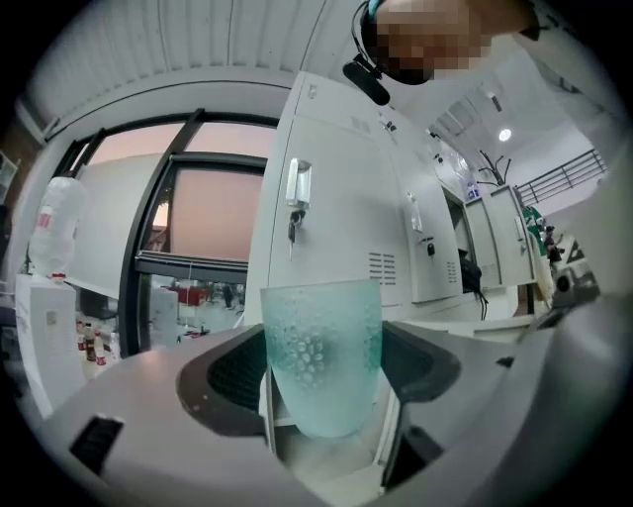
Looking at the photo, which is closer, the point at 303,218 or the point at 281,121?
the point at 303,218

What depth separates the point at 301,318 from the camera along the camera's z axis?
2.86 inches

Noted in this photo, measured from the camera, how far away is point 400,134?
1.521ft

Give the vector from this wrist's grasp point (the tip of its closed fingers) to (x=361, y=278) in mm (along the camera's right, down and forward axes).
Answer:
(66, -6, 142)

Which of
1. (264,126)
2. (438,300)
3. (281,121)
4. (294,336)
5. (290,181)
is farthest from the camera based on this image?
(264,126)

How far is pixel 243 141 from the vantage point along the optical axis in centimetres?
107.2

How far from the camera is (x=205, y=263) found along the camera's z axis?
746 mm

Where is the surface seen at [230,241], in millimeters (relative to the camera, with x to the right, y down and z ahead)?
(-599, -73, 926)

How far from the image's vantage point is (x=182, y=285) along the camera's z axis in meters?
0.753

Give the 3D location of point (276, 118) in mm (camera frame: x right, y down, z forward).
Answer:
(-433, -1359, 1183)

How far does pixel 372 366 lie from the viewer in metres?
0.074

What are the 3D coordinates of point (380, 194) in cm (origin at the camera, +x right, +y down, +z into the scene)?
(14.1, -13.3, 31.8)

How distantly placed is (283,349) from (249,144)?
154.2 cm

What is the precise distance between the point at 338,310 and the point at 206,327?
3.786 ft

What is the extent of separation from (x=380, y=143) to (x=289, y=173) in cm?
34.1

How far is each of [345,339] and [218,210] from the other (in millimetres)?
1168

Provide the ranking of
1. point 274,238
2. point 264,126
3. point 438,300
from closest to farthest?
point 274,238 < point 438,300 < point 264,126

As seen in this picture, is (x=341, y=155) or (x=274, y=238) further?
(x=341, y=155)

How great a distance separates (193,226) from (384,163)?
1.152 meters

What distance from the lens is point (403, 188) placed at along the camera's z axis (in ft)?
1.169

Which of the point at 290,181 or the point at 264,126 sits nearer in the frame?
the point at 290,181

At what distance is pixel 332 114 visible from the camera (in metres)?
0.350

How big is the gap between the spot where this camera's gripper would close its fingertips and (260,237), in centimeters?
15.8

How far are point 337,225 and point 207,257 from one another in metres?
0.906

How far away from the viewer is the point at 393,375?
0.202ft

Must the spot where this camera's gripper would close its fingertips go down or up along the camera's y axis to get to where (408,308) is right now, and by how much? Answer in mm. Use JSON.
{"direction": "down", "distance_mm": 66}

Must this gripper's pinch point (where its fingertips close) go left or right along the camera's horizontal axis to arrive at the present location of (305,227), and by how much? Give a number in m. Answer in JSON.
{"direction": "left", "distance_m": 0.031}
